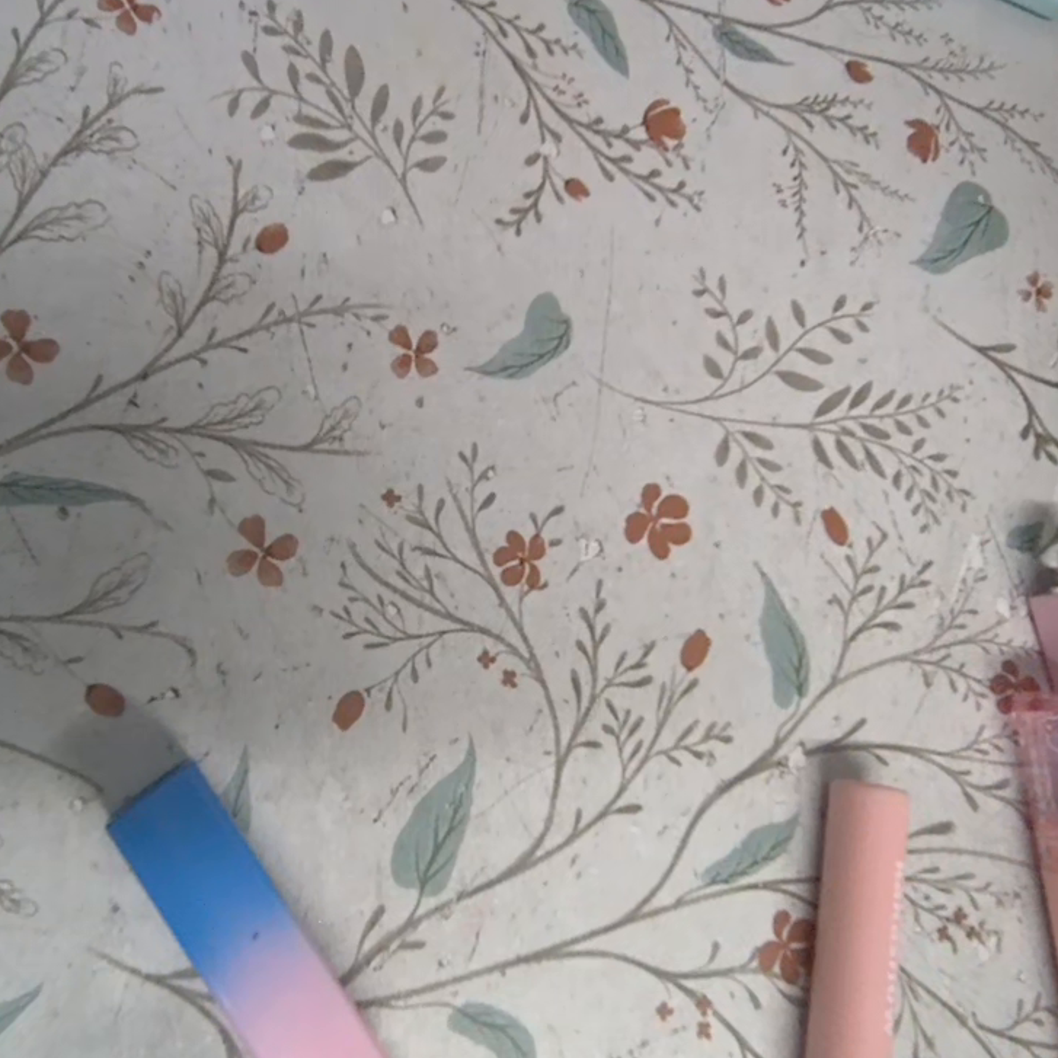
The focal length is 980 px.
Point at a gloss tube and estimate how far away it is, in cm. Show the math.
Location: (316, 1057)
Edge pixels: (219, 1006), (312, 946)
Size in pixels = √((312 − 219)² + (1006 − 946)²) = 111 px
Physical size ≈ 1.9 cm
Depth = focal length × physical size ÷ size in pixels = 980 × 1.9 ÷ 111 = 16.8 cm
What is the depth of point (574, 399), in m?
0.225
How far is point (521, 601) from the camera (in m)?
0.217
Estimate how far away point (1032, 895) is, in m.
0.243
